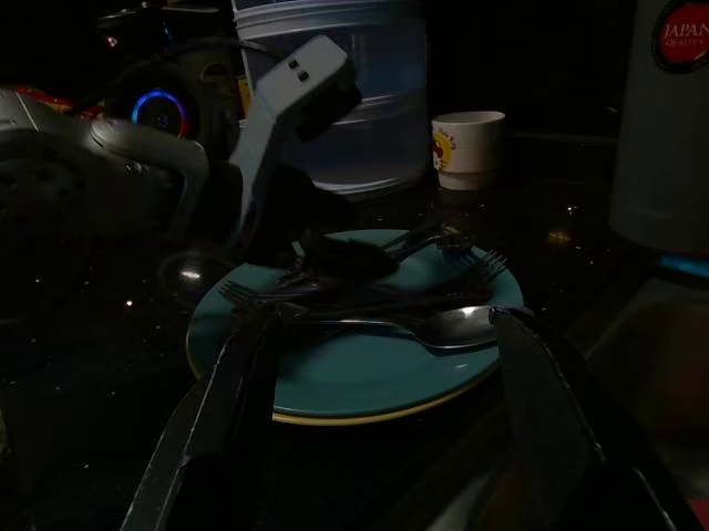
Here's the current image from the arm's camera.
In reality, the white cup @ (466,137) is 8 cm wide.
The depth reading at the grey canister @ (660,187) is 34 cm.
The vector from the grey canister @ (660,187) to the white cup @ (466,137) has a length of 22 cm.
